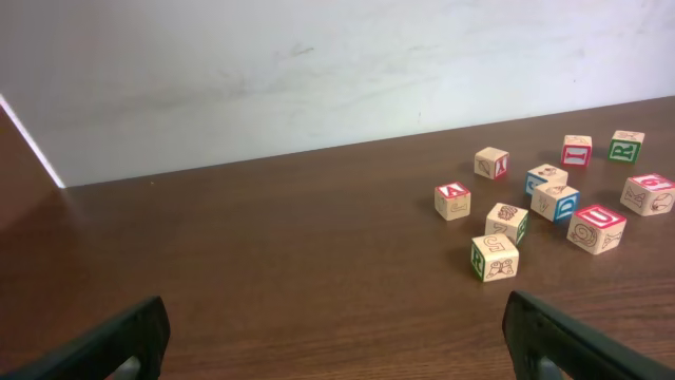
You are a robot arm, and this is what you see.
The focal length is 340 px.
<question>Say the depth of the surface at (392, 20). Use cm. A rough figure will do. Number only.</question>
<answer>53</answer>
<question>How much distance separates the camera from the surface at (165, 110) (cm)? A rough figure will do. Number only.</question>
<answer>59</answer>
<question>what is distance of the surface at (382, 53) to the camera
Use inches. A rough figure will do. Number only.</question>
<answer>22</answer>
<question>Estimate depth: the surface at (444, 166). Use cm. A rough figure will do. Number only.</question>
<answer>51</answer>
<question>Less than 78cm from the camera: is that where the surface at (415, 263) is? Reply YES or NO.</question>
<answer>YES</answer>
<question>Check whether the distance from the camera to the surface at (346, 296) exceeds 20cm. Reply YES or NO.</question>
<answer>YES</answer>
